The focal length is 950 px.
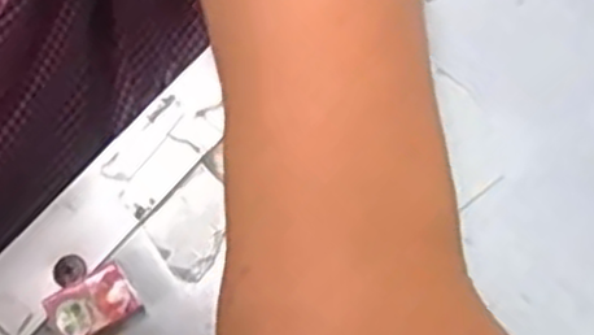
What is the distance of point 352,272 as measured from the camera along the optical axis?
198 mm

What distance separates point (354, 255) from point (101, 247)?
4.37 inches

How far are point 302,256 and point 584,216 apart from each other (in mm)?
125

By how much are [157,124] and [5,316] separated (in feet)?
0.24

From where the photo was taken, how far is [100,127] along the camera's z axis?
0.34m

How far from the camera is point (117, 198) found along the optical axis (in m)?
0.29

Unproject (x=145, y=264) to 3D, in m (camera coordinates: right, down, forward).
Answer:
(-0.046, 0.029, 0.282)

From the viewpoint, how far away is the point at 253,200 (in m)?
0.22

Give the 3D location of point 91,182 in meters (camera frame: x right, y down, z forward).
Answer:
(-0.063, 0.005, 0.288)

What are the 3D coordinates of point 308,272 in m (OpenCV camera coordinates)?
(0.002, 0.022, 0.201)

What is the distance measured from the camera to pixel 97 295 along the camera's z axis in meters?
0.27

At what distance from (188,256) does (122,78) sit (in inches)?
3.39

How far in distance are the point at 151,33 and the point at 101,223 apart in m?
0.09

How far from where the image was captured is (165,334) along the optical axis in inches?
10.82

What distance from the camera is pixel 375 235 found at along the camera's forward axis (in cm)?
20.2

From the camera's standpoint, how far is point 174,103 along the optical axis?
298 mm

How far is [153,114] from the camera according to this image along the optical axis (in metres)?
0.30
